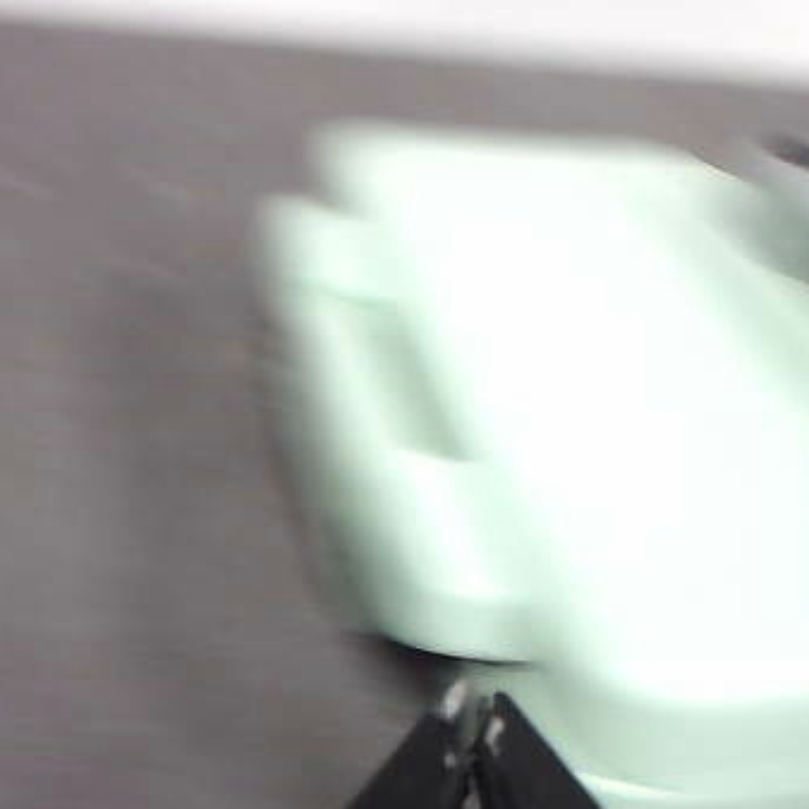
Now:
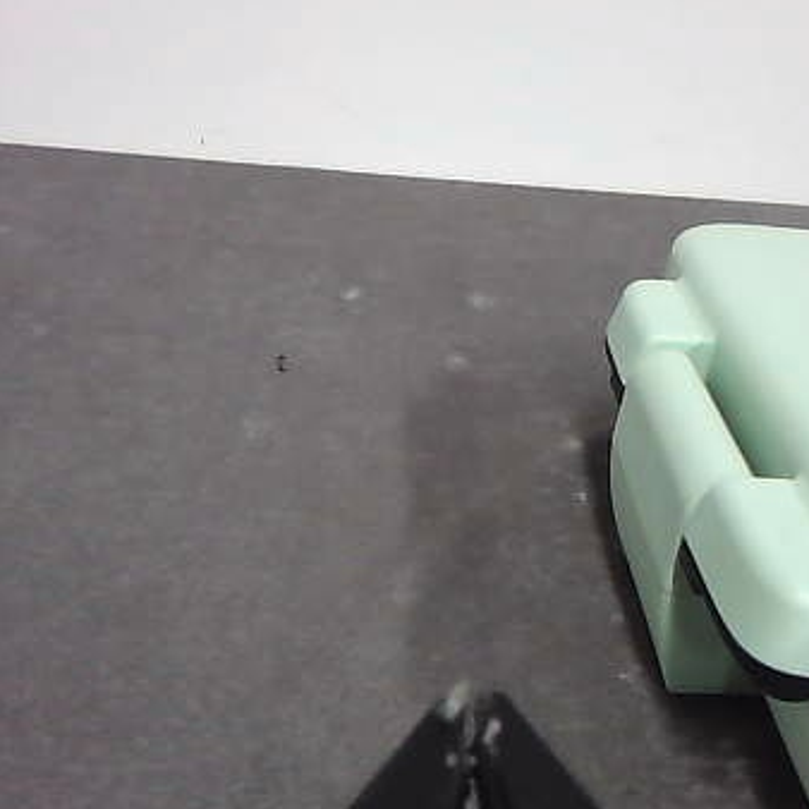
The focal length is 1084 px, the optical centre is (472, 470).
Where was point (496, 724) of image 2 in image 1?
on the gripper
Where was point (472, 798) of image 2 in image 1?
on the gripper
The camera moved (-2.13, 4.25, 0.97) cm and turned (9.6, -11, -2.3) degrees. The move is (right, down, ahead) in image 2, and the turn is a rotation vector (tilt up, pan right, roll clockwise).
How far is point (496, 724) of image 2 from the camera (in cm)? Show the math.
Same point in image 1: it moves with the camera, so can't triangulate
Estimated depth ~ 11.0 cm
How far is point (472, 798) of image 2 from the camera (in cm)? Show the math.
Same point in image 1: it moves with the camera, so can't triangulate
Estimated depth ~ 10.6 cm
